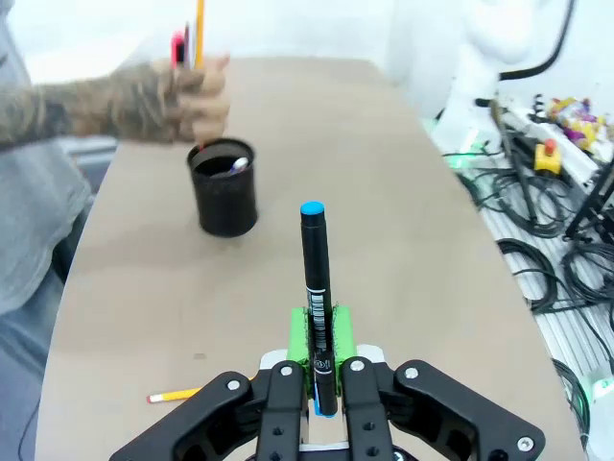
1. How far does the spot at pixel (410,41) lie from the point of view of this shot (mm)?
about 1675 mm
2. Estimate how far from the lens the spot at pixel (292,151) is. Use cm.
about 57 cm
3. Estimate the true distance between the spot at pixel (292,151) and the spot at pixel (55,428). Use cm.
about 52 cm
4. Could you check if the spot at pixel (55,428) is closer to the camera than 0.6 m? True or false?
true
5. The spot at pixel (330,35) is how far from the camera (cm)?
about 165 cm
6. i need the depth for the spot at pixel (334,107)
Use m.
about 0.69 m
